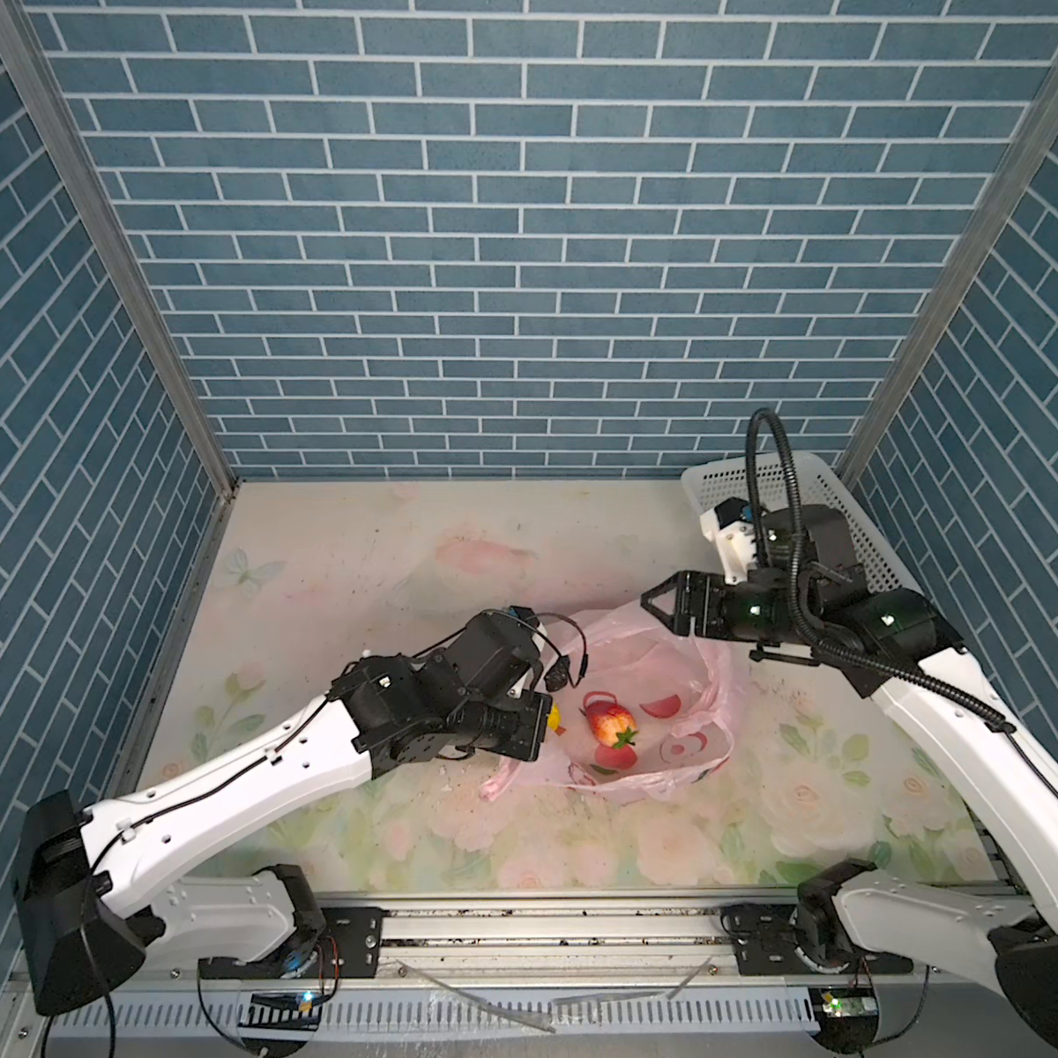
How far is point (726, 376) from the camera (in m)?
1.10
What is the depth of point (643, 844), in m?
0.83
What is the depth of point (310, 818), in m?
0.85
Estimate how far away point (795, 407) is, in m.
1.16
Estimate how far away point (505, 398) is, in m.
1.14
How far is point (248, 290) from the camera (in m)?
0.98
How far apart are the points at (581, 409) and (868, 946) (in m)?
0.85
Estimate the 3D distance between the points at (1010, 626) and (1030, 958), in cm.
56.8
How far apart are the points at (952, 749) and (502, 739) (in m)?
0.36
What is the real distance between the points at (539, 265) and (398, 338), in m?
0.26
